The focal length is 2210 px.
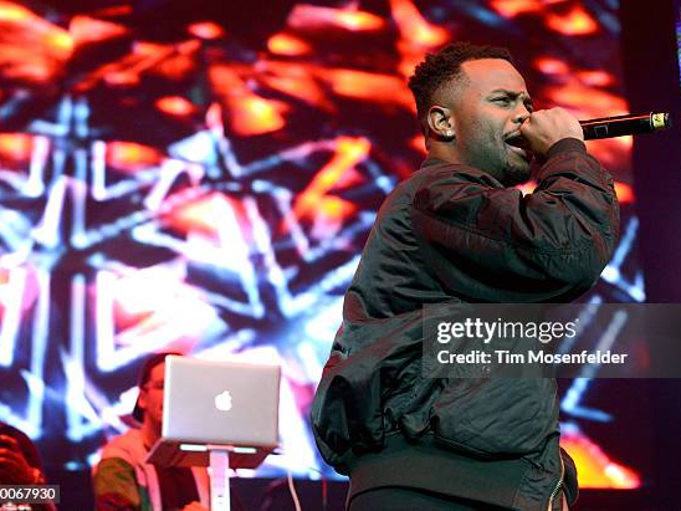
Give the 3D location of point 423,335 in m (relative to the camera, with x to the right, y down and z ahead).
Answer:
(0.10, 0.09, 2.57)

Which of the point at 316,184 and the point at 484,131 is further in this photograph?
the point at 316,184

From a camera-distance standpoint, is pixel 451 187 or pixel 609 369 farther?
pixel 609 369

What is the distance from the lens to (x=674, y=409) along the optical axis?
6.98m

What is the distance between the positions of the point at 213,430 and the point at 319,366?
3214 mm

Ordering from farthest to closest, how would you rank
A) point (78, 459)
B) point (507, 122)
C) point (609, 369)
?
point (609, 369), point (78, 459), point (507, 122)

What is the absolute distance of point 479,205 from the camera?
2634mm

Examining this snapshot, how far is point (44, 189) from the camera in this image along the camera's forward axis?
270 inches

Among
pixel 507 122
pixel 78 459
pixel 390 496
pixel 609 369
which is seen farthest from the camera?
pixel 609 369

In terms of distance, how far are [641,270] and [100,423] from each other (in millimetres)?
1922

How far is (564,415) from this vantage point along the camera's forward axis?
271 inches

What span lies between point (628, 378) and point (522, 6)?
1469 millimetres

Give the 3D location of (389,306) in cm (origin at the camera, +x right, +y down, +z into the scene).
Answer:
(6, 6, 273)

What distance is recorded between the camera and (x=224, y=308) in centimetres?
680

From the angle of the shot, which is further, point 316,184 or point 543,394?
point 316,184

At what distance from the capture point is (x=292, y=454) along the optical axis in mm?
6567

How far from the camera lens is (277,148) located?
7169 millimetres

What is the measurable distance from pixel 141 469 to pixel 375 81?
1880 mm

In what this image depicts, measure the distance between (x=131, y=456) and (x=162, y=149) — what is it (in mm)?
1235

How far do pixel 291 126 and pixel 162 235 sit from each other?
0.63 metres

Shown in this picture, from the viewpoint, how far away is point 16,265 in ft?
21.9

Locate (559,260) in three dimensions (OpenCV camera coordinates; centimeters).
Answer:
(25, 1, 253)

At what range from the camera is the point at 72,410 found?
6450 millimetres
